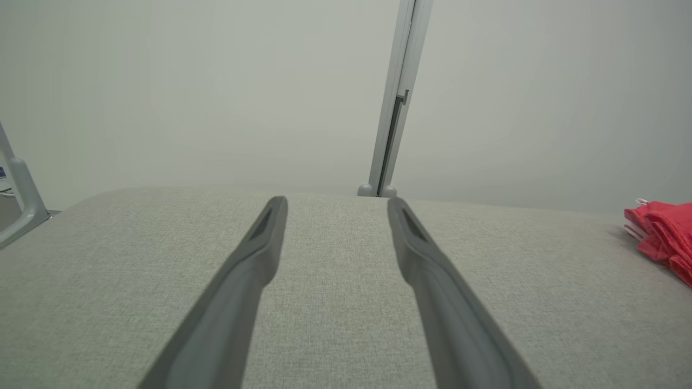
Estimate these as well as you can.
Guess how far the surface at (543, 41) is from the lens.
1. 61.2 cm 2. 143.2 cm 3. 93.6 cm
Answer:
1.
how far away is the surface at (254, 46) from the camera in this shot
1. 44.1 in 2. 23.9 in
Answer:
2.
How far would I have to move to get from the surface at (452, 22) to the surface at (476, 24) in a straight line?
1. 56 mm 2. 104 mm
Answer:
1.
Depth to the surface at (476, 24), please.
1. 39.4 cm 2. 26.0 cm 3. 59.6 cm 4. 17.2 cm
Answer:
3.
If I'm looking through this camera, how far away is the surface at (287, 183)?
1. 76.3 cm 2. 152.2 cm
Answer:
1.
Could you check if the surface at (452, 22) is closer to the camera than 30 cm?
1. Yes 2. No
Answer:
2.
